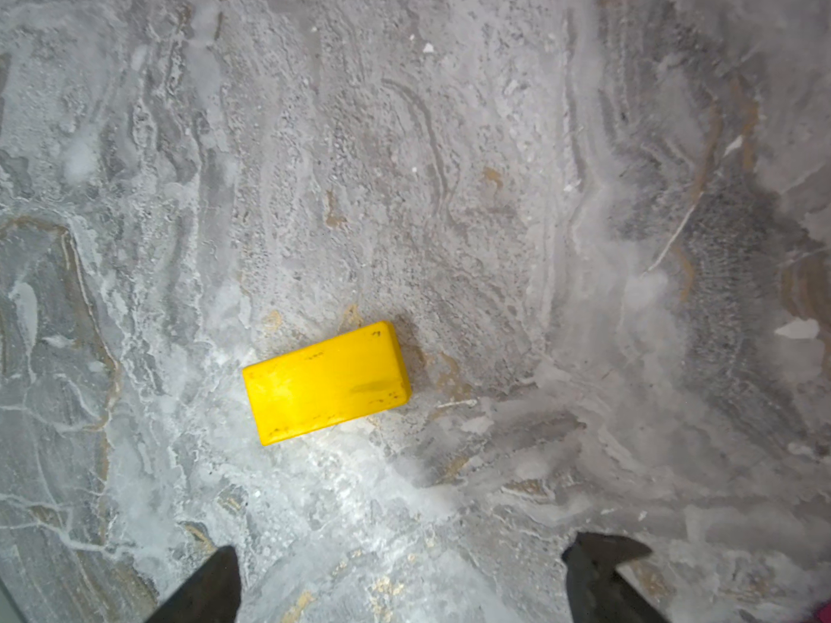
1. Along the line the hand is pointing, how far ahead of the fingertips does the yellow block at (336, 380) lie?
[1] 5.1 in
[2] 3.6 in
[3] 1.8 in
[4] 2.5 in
[4]
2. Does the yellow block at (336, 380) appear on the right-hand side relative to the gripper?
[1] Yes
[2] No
[2]
